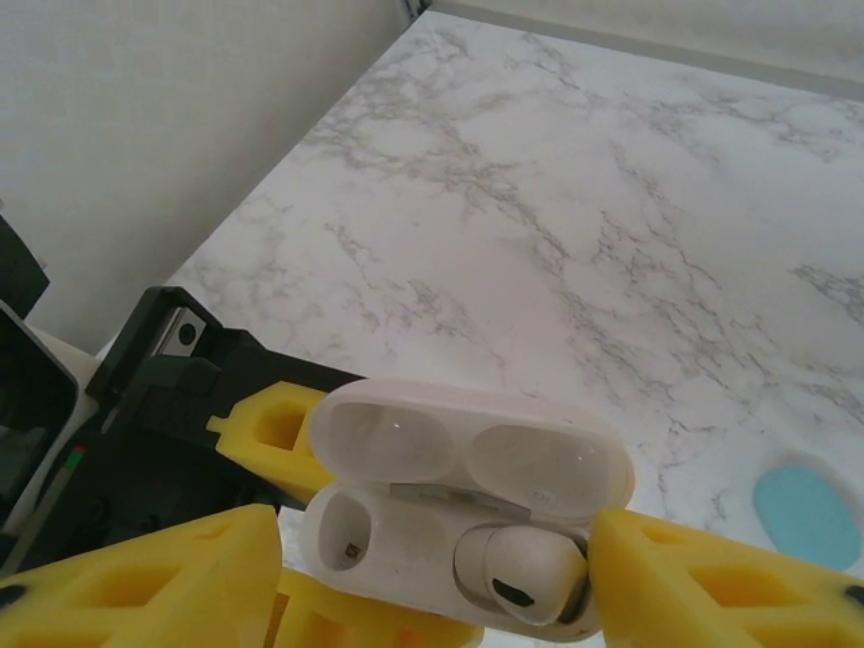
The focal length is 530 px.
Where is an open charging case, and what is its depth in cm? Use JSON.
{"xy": [466, 466], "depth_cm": 9.8}
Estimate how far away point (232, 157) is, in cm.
68.8
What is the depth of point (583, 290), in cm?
44.0
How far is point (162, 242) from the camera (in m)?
0.672
